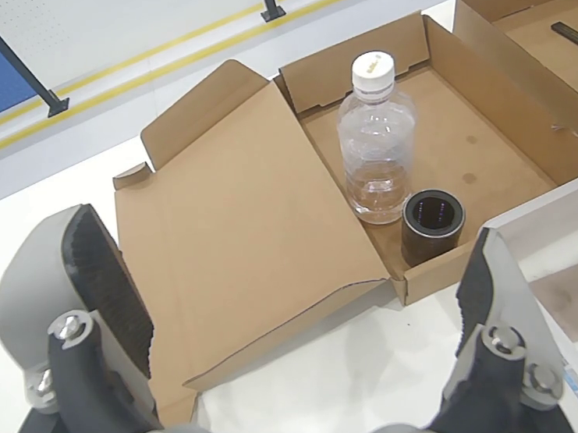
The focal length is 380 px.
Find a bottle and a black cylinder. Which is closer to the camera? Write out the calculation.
Bottle: pixel (376, 115), depth ≈ 29.2 cm
Black cylinder: pixel (431, 215), depth ≈ 33.8 cm
Compare the depths: 29.2 < 33.8
Answer: bottle
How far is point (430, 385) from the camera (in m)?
0.308
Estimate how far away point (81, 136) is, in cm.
205.5
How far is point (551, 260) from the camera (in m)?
0.338
